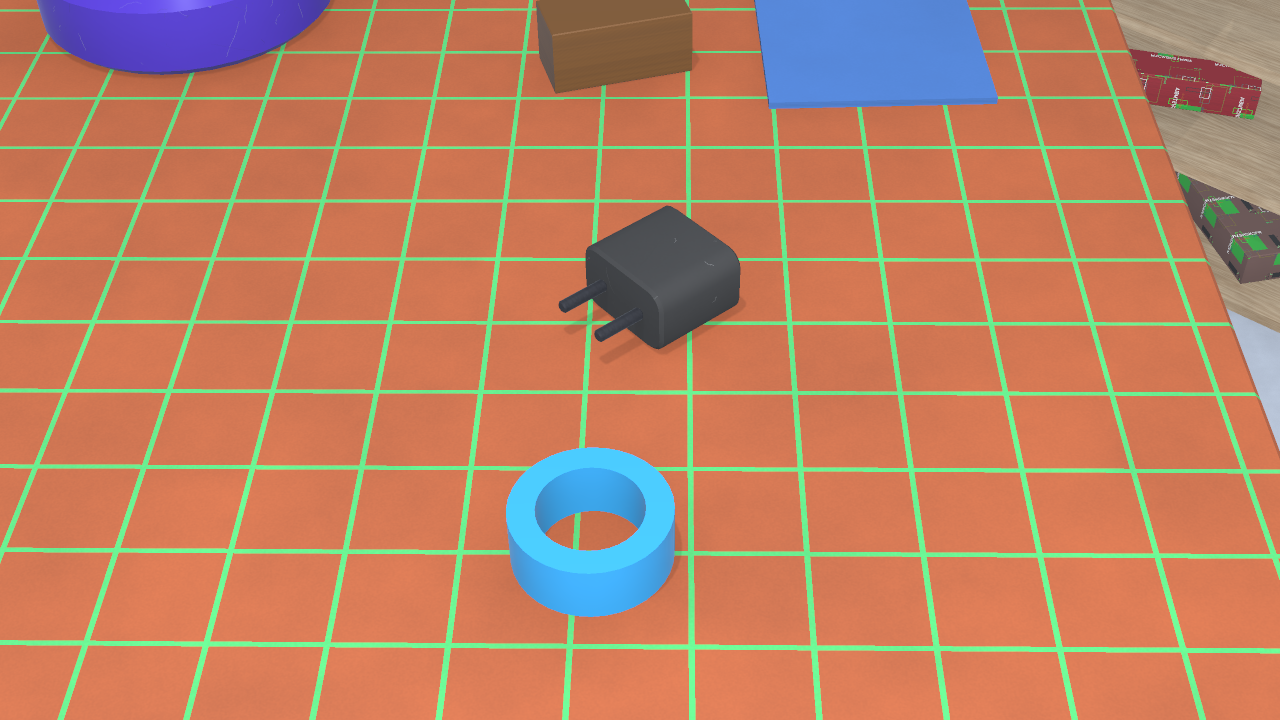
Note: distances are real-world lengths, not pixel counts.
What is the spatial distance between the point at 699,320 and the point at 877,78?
169 mm

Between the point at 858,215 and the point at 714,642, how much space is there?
0.202 m

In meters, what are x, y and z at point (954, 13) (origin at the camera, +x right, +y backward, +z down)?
(0.134, -0.693, -0.147)

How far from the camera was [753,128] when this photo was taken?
2.093 feet

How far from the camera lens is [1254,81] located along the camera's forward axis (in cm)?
167.5

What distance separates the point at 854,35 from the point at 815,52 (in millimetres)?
22

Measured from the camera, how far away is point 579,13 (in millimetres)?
650

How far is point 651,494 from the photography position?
0.471 m

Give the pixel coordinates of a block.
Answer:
[612, 40]

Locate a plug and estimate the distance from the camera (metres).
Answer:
(659, 278), 0.532 metres

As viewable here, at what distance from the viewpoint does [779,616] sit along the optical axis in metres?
0.462

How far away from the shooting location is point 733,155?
2.050ft

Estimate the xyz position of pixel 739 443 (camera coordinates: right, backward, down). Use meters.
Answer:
(0.031, -0.512, 0.026)

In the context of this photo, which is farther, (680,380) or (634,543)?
(680,380)

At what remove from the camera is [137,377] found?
538 millimetres

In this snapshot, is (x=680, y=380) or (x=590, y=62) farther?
(x=590, y=62)

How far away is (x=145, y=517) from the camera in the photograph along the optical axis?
492mm

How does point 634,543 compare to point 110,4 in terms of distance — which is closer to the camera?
point 634,543

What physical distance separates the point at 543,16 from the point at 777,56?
9.8 centimetres
